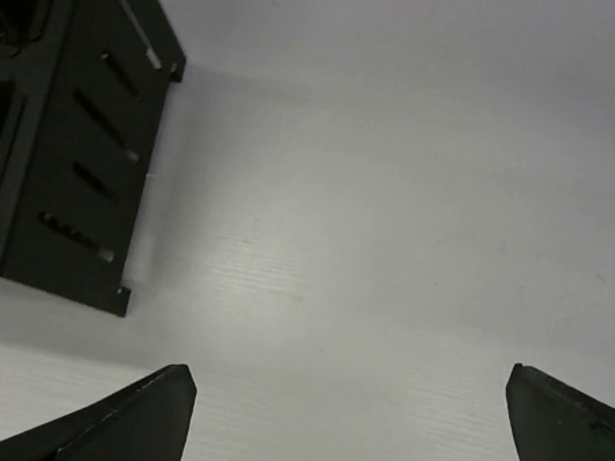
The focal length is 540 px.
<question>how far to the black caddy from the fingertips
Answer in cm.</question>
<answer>18.1 cm</answer>
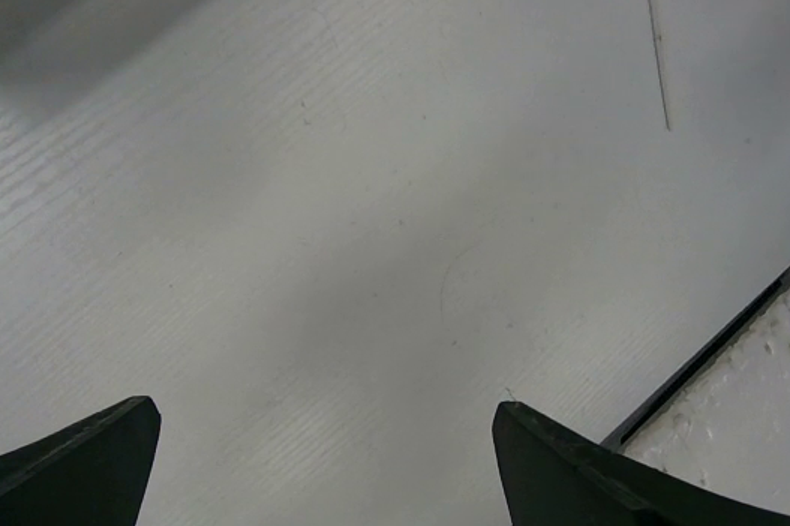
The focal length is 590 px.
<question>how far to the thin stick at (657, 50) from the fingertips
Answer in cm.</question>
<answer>30.8 cm</answer>
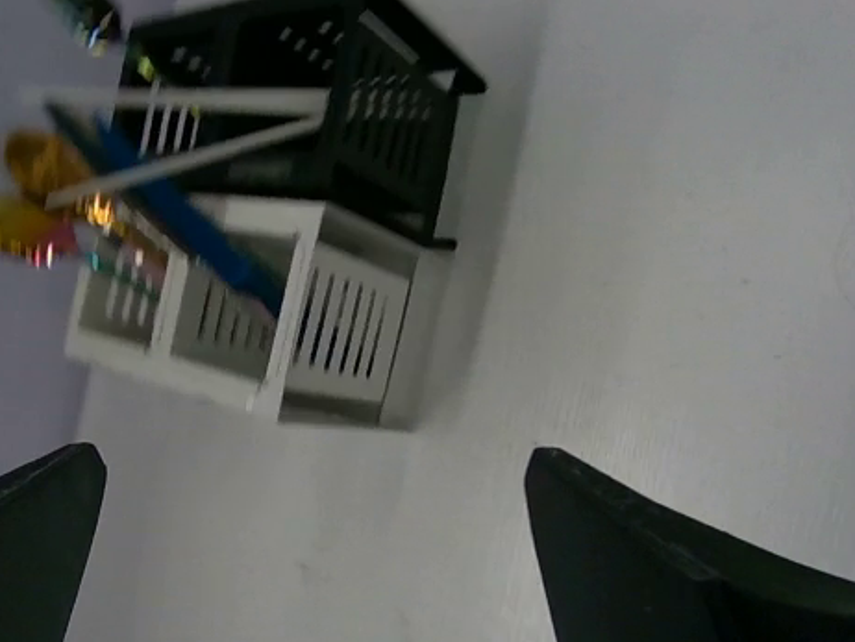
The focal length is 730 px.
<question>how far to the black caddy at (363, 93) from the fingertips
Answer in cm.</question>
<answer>25.5 cm</answer>
